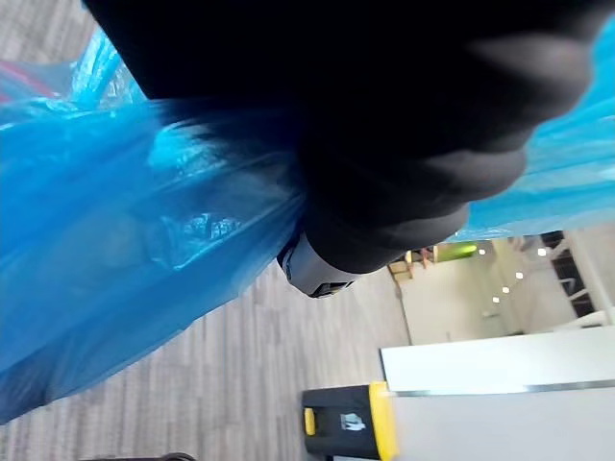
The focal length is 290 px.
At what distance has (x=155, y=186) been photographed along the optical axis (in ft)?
0.25

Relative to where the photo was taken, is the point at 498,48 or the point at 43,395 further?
the point at 43,395

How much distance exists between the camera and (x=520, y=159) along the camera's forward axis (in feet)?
0.20

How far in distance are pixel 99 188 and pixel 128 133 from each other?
0.02m

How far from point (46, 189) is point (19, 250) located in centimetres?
1.8

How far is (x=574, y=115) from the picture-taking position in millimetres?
80

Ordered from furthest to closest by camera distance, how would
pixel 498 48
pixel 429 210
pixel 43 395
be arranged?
pixel 43 395 → pixel 429 210 → pixel 498 48

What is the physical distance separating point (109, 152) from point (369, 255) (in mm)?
73

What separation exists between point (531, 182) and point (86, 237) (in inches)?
4.99

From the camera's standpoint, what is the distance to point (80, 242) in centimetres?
7.5

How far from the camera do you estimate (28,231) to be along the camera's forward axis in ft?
0.24

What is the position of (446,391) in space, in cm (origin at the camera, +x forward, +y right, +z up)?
(161.3, 73.0, -83.9)

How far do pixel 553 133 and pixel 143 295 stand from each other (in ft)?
0.41

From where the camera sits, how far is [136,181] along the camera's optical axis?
2.93 inches

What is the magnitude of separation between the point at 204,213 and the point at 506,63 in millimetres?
70

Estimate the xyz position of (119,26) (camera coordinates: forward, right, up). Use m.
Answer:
(0.060, -0.040, 0.044)

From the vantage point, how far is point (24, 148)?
70 mm

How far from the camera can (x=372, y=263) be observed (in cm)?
8.5

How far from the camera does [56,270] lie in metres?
0.08

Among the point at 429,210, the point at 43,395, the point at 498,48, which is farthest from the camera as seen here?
the point at 43,395

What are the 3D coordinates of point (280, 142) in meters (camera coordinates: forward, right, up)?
(0.075, -0.009, 0.025)

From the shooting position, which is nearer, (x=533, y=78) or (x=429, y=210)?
(x=533, y=78)
